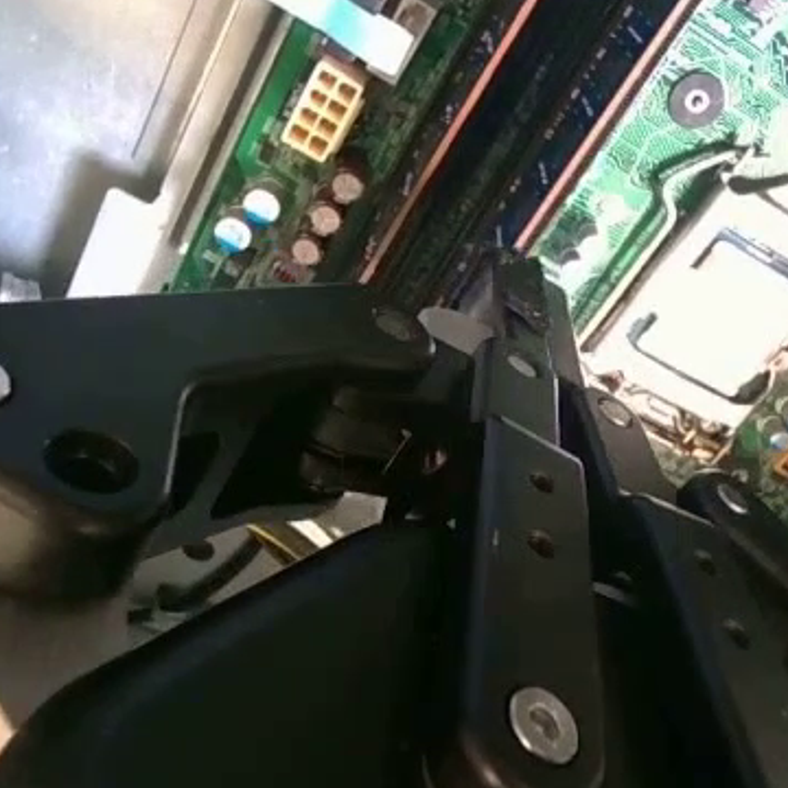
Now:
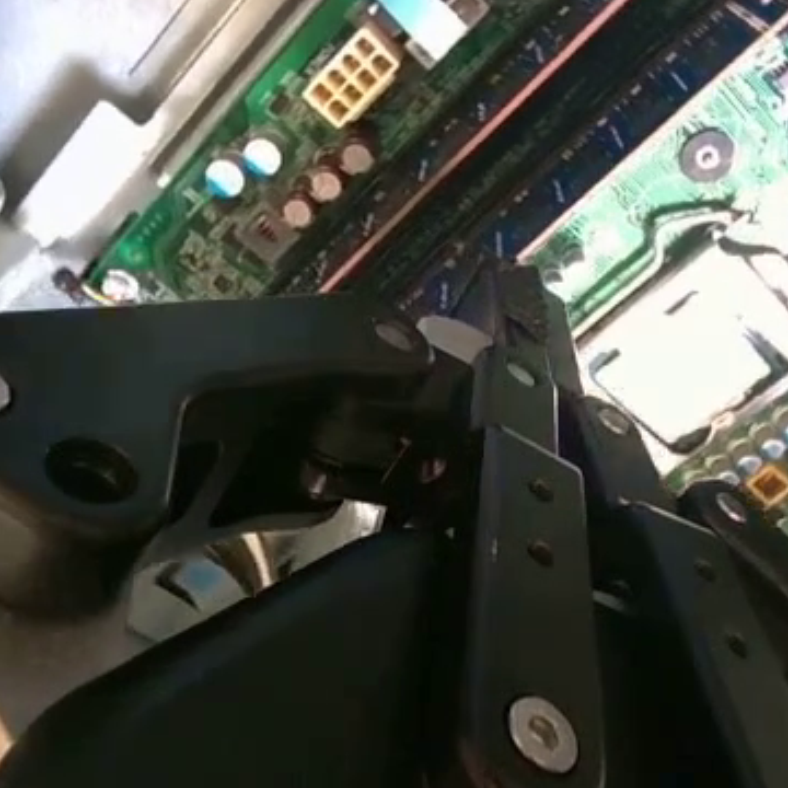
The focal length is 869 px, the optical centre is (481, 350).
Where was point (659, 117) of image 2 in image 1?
[621, 76]
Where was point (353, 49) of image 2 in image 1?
[317, 83]
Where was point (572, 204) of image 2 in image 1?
[558, 183]
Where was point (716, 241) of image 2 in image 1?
[727, 183]
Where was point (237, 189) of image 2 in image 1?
[246, 241]
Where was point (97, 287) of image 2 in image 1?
hidden
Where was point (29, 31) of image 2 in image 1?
[35, 140]
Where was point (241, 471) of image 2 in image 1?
on the gripper
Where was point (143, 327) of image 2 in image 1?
on the gripper
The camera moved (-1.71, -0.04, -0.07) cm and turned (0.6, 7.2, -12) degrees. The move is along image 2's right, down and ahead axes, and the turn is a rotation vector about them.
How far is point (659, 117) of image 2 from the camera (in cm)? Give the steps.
In image 1: (621, 76)
Lens distortion: small
With the camera's turn undone = (621, 76) rotated by (-0.6, -7.2, 12) degrees = (563, 113)
Disparity in x = 563 - 659 = -96 px
Pixels from centre = 563 - 481 = 82 px
Depth = (focal length * move right - pixels from centre * move ahead) / disparity = (869 * (-1.71) - 82 * (-0.07)) / (-96) = (-1485.99 - (-5.74)) / (-96) = -1480.25 / (-96) = 15.4 cm
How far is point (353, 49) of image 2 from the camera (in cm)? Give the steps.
In image 1: (317, 83)
Lens distortion: small
With the camera's turn undone = (317, 83) rotated by (-0.6, -7.2, 12) degrees = (263, 45)
Disparity in x = 263 - 353 = -90 px
Pixels from centre = 263 - 481 = -218 px
Depth = (focal length * move right - pixels from centre * move ahead) / disparity = (869 * (-1.71) - (-218) * (-0.07)) / (-90) = (-1485.99 - 15.26) / (-90) = -1501.25 / (-90) = 16.7 cm
